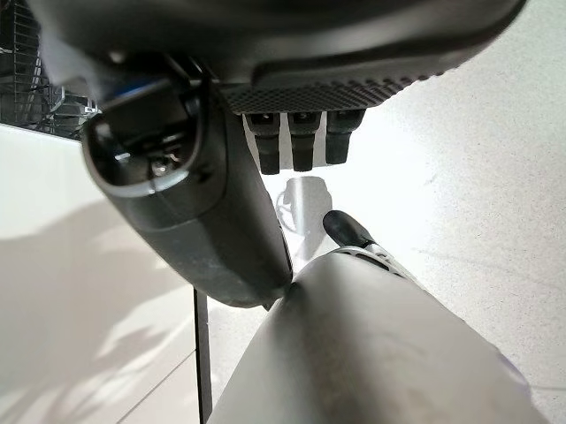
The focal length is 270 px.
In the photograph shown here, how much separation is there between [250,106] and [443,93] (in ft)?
2.14

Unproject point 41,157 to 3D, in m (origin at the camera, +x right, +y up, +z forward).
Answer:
(-0.315, 0.083, 0.348)

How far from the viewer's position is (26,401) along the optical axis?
0.30 meters

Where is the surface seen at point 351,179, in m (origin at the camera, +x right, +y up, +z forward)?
(0.161, 0.097, 0.624)

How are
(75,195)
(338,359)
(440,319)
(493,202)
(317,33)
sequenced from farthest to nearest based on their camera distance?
(493,202) > (75,195) > (440,319) > (338,359) > (317,33)

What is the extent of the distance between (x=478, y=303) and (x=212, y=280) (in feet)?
2.18

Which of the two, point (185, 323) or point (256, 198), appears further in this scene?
point (185, 323)

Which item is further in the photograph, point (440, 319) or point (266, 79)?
point (440, 319)

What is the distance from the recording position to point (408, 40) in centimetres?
5.1

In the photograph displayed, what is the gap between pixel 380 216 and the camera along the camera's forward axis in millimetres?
606

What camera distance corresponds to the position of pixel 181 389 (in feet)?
1.90

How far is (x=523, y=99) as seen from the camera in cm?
53.7

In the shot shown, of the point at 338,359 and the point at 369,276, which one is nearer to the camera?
the point at 338,359

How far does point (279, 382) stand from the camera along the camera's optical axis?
0.07m

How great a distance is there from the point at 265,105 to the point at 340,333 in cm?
7.3

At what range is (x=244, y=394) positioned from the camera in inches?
2.91

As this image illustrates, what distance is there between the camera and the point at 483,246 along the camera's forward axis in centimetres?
55.6

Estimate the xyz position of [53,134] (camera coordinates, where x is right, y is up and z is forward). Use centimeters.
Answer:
(-31.7, 12.0, 37.0)

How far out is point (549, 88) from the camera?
20.67 inches

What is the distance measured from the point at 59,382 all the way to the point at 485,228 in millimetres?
765

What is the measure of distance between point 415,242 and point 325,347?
58.8cm

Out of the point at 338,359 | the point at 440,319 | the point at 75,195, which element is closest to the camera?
the point at 338,359

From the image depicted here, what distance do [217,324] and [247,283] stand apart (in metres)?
0.71
